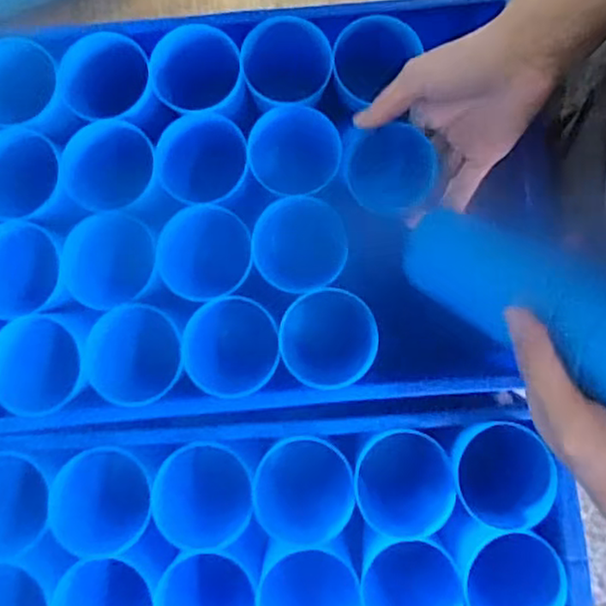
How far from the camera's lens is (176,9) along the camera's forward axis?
0.541 m

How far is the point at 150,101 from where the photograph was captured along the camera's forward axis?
441 millimetres

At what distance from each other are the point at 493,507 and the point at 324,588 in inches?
5.05

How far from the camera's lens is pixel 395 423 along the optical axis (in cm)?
44.6

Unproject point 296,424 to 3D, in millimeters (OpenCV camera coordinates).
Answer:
(-3, 72, 448)

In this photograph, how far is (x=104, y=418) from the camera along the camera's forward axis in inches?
17.91

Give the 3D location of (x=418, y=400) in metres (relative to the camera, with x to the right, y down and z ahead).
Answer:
(0.076, 0.058, 0.443)

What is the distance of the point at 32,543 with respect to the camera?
0.456m

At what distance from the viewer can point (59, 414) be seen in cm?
45.6

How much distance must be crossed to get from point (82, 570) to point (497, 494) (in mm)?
285

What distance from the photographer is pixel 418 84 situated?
38.8 centimetres

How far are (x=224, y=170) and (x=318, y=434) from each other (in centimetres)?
18.3

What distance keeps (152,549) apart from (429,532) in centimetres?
17.2

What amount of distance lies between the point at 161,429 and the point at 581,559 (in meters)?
0.273

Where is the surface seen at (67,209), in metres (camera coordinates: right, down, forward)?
(-0.159, -0.067, 0.451)

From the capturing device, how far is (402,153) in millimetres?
439

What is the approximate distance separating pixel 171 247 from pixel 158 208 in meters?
0.027

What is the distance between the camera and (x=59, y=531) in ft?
1.494
